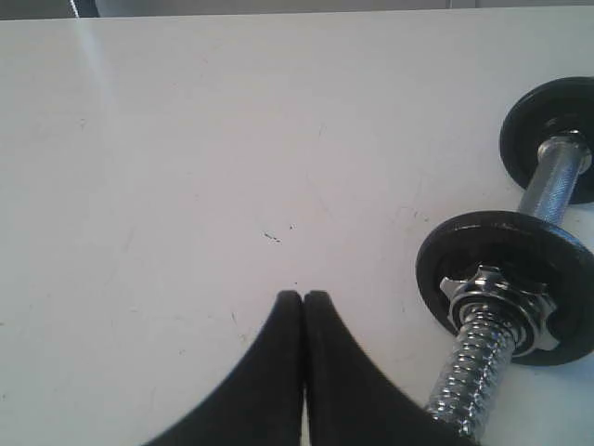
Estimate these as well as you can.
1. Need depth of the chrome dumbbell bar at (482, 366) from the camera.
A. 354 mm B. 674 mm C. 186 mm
C
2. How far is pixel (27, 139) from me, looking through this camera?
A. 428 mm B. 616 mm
A
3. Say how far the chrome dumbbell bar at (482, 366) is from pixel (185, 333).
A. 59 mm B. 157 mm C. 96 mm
B
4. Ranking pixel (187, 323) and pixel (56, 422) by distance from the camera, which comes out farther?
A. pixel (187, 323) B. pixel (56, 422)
A
